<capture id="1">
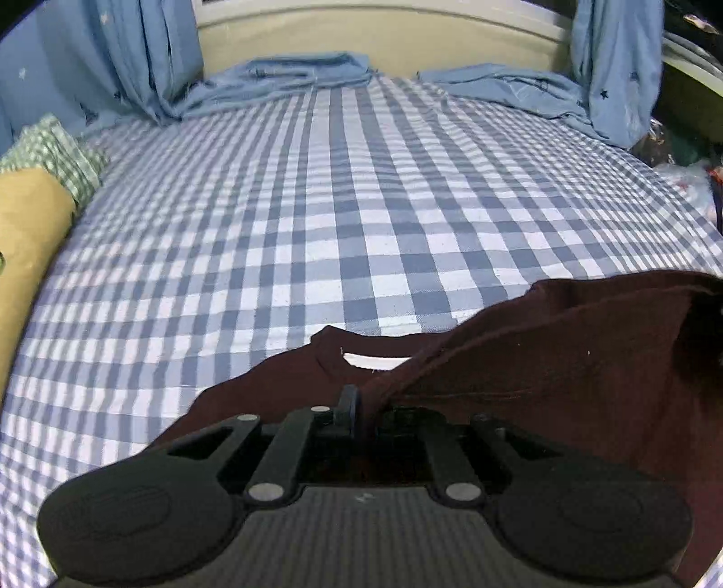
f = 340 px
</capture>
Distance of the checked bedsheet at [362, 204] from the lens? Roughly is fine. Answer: 37 cm
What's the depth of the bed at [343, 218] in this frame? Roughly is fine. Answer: 35 cm
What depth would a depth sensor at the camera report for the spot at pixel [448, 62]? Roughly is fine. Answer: 78 cm
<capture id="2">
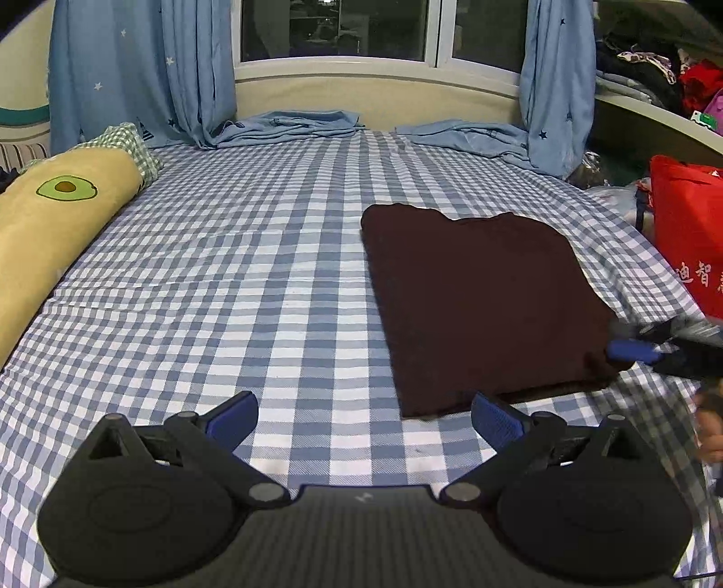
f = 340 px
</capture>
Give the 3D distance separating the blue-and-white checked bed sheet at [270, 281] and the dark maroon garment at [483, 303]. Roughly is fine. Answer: 26 cm
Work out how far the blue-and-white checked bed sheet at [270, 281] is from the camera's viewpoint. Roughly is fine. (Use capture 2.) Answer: 41 cm
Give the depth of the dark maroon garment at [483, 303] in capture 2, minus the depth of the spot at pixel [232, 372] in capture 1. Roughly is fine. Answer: 12 cm
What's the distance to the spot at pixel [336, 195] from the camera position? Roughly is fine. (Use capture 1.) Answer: 38 cm
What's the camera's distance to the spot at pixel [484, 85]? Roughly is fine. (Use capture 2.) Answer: 103 cm
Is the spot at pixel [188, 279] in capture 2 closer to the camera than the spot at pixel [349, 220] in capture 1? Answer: no
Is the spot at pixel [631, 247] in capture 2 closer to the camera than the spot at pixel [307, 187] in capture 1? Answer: no
